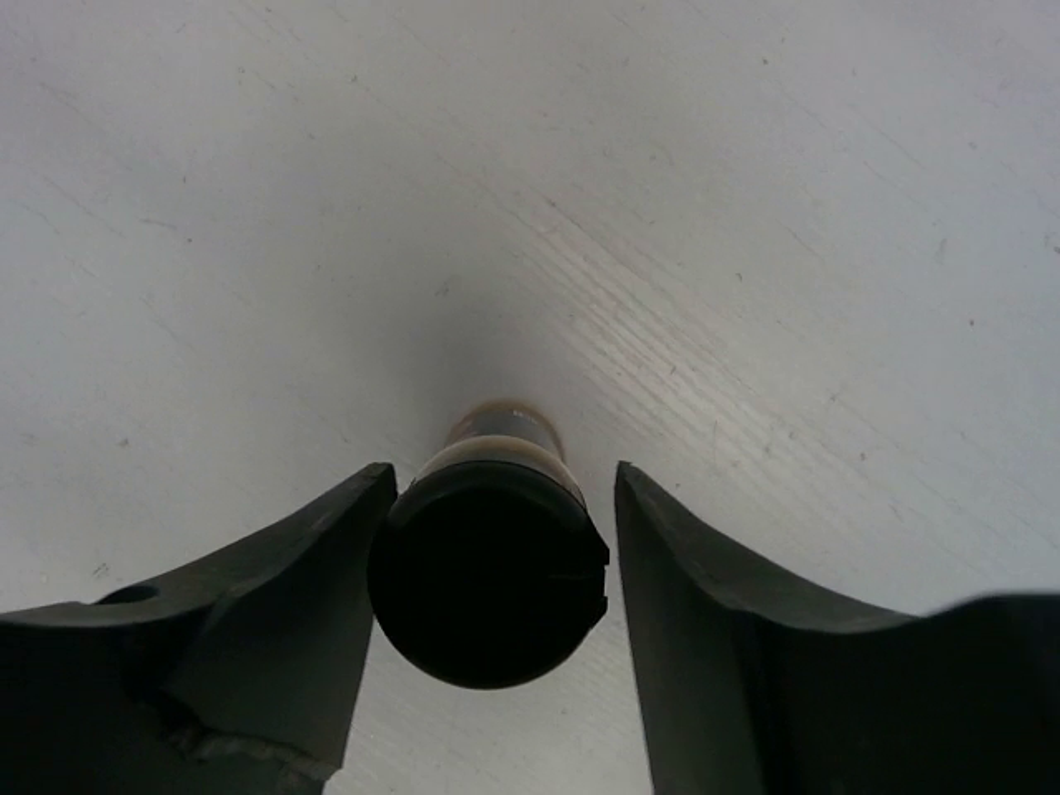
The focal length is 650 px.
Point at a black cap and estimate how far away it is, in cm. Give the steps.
Position in the image: (487, 562)
Opposite edges: (405, 655), (569, 491)
Size in the image = sqrt((569 - 405)^2 + (655 - 491)^2) = 232 px
True size: about 3.9 cm
Distance = focal length * true size / size in the image = 650 * 3.9 / 232 = 10.9 cm
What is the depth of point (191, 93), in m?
0.197
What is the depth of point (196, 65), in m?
0.196
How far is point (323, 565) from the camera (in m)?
0.101
